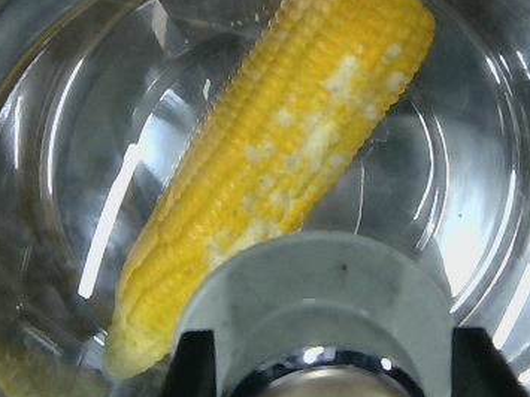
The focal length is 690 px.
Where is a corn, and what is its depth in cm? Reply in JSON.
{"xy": [344, 44], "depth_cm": 21.8}
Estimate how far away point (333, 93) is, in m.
0.221
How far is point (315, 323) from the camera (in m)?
0.144
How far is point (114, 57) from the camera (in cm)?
25.7
